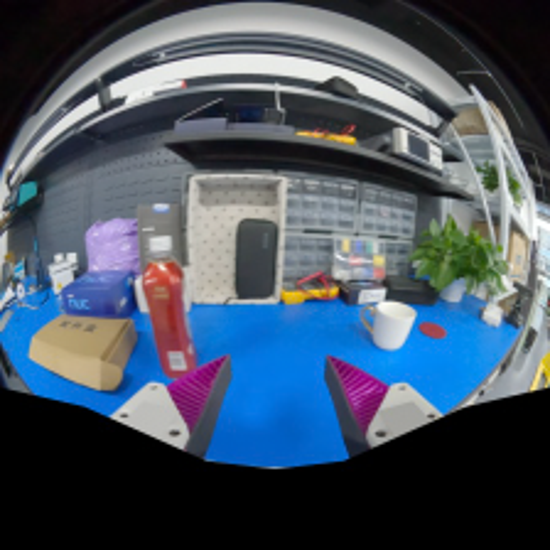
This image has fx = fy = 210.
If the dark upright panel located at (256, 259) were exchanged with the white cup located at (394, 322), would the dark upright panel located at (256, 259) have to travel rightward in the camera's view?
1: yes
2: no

1

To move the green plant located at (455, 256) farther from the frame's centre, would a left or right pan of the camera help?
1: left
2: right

1

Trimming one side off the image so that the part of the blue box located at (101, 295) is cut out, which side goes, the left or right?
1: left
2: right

1

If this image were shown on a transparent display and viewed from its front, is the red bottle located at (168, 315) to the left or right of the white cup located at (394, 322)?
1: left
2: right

1

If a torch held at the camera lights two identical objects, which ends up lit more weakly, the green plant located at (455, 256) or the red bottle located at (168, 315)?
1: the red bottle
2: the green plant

2

